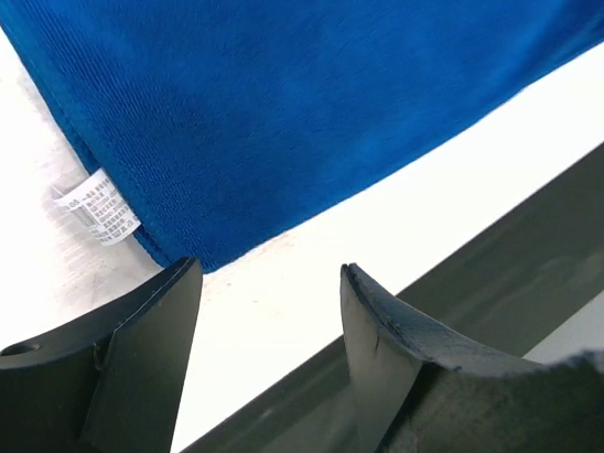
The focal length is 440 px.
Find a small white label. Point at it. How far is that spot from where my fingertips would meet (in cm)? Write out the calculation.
Where the fingertips would meet: pixel (268, 271), depth ≈ 14.9 cm
Small white label: pixel (95, 202), depth ≈ 15.1 cm
Ahead = object depth − fingertip depth = 15.1 − 14.9 = 0.2 cm
Right of the fingertips ≈ -6.1 cm
Down from the fingertips ≈ -2.4 cm
Total distance = √(ahead² + right² + down²) = √(0.2² + (-6.1)² + (-2.4)²) = 6.6 cm
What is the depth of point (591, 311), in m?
0.343
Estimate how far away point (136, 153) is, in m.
0.153
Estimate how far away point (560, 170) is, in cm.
26.4
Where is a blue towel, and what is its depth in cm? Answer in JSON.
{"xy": [243, 88], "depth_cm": 16.1}
